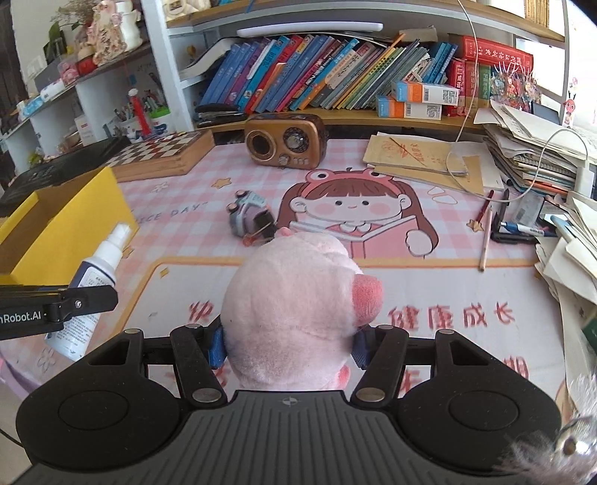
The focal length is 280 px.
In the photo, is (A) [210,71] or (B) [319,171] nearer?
(B) [319,171]

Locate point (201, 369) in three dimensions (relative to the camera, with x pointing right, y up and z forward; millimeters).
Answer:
(-23, -32, 66)

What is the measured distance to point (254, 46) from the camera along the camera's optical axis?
0.52 meters

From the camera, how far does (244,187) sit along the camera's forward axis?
1.431 feet

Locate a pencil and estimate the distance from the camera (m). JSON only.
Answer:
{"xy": [486, 239], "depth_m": 0.278}

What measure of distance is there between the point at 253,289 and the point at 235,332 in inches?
0.76

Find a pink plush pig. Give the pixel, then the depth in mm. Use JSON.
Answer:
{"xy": [295, 310], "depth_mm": 103}

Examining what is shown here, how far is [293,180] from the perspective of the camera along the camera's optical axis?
435mm

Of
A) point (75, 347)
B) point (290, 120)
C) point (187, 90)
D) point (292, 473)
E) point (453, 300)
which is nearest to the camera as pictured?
point (292, 473)

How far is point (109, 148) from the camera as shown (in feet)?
2.05

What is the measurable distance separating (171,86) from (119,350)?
642mm

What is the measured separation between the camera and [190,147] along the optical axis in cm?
51.9

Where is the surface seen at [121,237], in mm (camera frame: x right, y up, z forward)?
(-134, 9, 196)

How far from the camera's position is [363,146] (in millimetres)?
501

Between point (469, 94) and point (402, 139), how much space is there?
24.8 centimetres

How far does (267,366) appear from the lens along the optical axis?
0.10 metres

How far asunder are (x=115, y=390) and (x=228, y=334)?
2.37 inches

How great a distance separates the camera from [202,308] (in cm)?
27.1

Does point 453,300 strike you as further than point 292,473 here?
Yes
